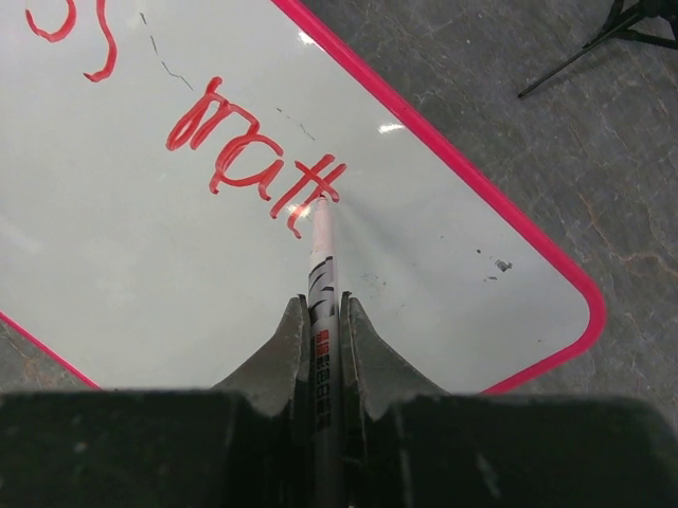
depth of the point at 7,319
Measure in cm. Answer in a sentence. The distance from the camera to the point at 7,319 is 31.7 centimeters.
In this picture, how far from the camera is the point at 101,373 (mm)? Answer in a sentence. From where the picture was taken, the point at 101,373 is about 313 millimeters away.
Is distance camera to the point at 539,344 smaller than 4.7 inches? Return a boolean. False
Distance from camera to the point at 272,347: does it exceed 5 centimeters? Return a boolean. True
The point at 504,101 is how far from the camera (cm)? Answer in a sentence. The estimated depth of the point at 504,101 from the camera is 40.6 centimeters.
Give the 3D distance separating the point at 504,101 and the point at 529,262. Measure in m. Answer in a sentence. A string stretched from the point at 504,101 to the point at 529,262 would measure 0.270 meters.
